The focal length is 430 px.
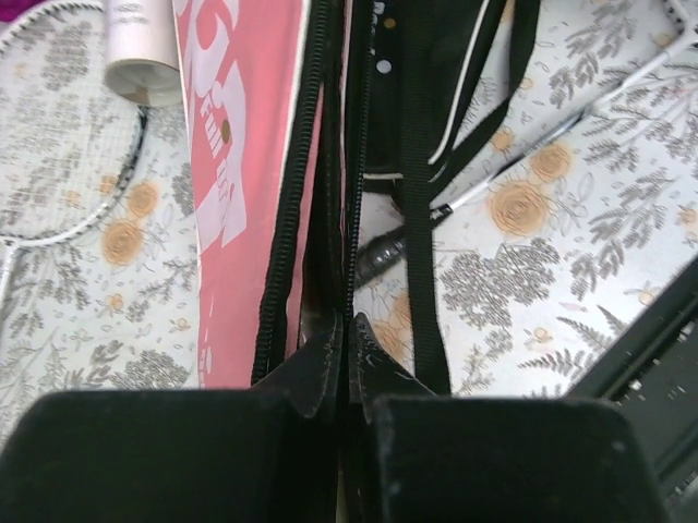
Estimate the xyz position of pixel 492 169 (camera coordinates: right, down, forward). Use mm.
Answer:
(106, -72, 317)

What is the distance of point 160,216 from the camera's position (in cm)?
36.2

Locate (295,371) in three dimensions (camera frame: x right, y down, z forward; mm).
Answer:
(-12, 23, 91)

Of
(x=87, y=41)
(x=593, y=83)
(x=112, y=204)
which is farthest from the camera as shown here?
(x=87, y=41)

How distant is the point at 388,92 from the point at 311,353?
0.887 feet

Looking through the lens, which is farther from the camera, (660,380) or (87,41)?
(87,41)

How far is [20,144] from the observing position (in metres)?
0.400

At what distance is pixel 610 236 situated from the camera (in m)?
0.296

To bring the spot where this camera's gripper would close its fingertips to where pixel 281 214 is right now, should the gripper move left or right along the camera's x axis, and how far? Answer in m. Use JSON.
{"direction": "left", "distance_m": 0.019}

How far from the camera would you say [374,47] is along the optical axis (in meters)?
0.333

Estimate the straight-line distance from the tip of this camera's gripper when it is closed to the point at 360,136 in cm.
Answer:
6.3

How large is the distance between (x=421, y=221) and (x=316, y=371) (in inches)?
9.06

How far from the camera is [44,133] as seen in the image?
39.7 cm

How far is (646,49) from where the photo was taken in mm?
308

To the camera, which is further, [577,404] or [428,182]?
[428,182]

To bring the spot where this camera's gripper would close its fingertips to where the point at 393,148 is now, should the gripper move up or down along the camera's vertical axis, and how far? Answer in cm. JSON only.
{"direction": "up", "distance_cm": 10.5}

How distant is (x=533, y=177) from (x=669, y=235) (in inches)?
3.85

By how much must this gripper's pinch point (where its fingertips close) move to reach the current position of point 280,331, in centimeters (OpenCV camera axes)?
(-1.9, 0.0, -2.4)

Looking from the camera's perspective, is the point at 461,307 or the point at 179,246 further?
the point at 179,246

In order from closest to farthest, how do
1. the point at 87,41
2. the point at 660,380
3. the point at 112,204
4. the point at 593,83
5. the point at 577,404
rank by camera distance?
the point at 577,404, the point at 660,380, the point at 593,83, the point at 112,204, the point at 87,41

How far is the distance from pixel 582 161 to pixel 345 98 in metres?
0.236

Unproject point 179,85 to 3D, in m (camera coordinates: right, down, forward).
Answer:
(-0.144, -0.152, 0.356)

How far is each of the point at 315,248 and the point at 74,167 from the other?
1.156 ft

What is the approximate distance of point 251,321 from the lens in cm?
14.3

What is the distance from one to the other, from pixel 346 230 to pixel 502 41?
0.900 feet

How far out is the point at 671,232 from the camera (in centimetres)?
28.9

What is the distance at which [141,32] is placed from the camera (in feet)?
1.034
